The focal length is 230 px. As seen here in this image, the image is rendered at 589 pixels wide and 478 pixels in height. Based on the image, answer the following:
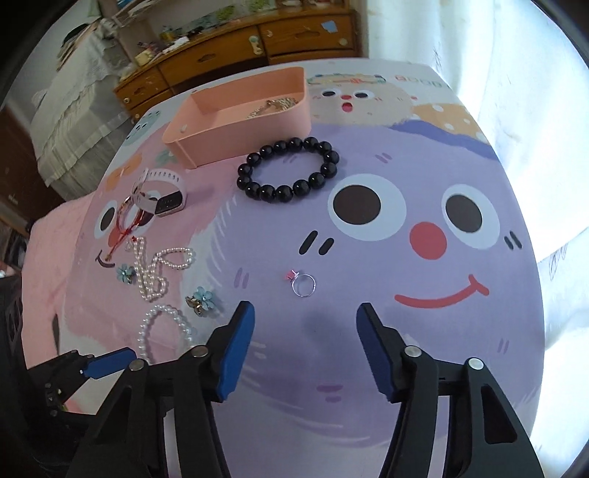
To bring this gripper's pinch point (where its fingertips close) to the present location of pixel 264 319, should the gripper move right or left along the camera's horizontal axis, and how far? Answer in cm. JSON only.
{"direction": "left", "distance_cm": 3.0}

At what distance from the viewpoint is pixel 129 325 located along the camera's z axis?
17.7 cm

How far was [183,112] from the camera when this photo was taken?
239 mm

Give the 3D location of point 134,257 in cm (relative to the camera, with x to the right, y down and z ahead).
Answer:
(-19.6, 0.5, 20.8)

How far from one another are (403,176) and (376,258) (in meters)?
0.087

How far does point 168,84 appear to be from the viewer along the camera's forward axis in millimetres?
686

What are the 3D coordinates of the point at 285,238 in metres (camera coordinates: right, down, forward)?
(-0.015, -0.012, 0.182)

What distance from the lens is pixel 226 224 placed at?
0.198 meters

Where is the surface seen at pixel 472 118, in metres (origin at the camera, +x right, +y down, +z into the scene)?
(0.238, -0.190, 0.208)

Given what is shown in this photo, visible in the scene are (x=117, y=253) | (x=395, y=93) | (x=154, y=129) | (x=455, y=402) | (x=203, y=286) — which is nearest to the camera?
(x=455, y=402)

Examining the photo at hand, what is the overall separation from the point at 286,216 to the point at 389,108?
0.200m

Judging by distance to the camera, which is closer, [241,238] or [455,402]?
[455,402]

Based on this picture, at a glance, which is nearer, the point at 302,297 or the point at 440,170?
the point at 302,297

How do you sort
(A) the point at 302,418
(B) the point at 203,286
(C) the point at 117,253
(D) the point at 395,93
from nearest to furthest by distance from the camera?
(A) the point at 302,418, (B) the point at 203,286, (C) the point at 117,253, (D) the point at 395,93

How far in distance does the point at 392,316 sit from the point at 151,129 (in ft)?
1.658

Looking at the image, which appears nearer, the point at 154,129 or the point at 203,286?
the point at 203,286

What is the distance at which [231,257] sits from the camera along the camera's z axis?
18.4cm

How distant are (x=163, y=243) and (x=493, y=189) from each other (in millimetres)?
352

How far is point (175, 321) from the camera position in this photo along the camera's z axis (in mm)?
170

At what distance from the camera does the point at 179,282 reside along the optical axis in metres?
0.184

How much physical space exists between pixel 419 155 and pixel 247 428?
0.292 metres

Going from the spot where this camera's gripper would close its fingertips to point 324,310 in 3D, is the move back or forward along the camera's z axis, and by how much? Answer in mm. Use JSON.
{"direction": "forward", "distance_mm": 27}

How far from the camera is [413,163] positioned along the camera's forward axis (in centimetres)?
19.1

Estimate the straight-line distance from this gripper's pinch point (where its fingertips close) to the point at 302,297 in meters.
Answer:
0.033

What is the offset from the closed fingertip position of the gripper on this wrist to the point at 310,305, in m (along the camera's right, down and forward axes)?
(0.004, 0.001, 0.030)

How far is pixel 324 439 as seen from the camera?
121 mm

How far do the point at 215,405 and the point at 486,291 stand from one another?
0.236 metres
